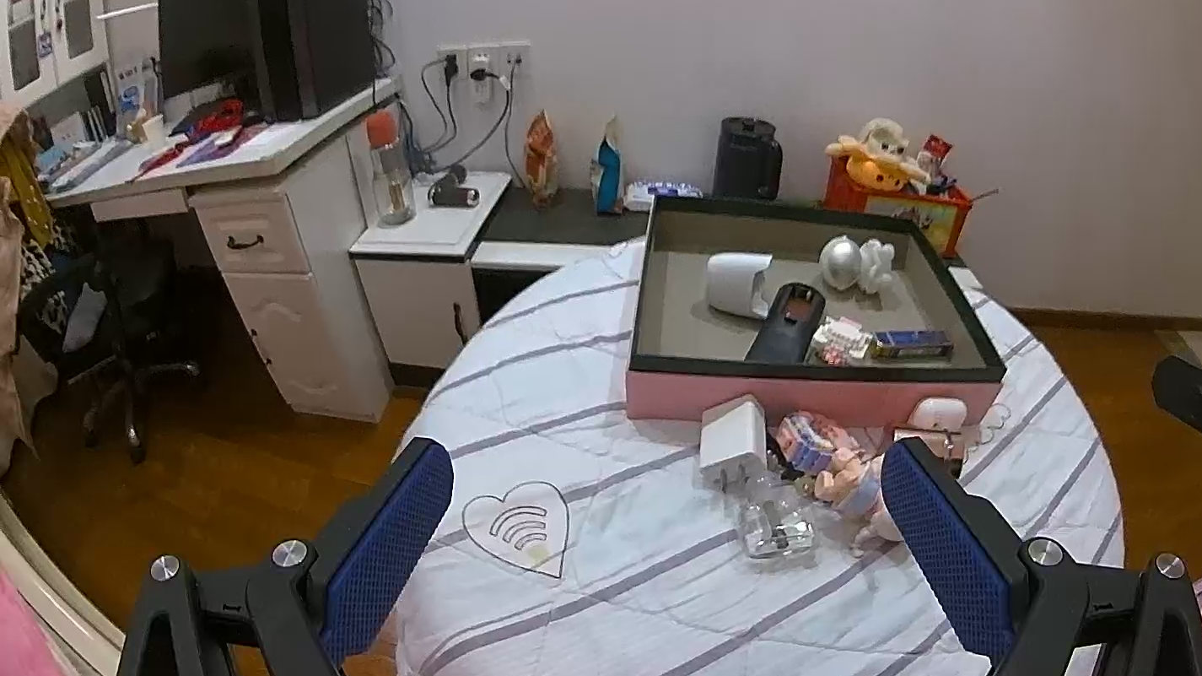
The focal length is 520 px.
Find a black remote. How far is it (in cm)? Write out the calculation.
Pixel: (784, 324)
Edge pixels: (766, 317), (811, 339)
Span in pixels = √((811 - 766)² + (339 - 317)²) = 50 px
Physical span ≈ 4.2 cm
Distance from the camera = focal length · physical span / span in pixels = 520 · 4.2 / 50 = 43.7 cm
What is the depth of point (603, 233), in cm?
115.7
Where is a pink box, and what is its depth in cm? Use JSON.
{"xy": [809, 397], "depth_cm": 33.6}
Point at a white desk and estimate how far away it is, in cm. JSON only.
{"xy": [253, 159], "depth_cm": 71.3}
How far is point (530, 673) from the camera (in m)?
0.206
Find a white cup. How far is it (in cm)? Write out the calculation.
Pixel: (735, 283)
Edge pixels: (734, 316), (738, 252)
Span in pixels = √((738 - 734)² + (316 - 252)²) = 64 px
Physical span ≈ 5.4 cm
Distance from the camera = focal length · physical span / span in pixels = 520 · 5.4 / 64 = 43.9 cm
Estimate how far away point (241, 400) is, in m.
1.144
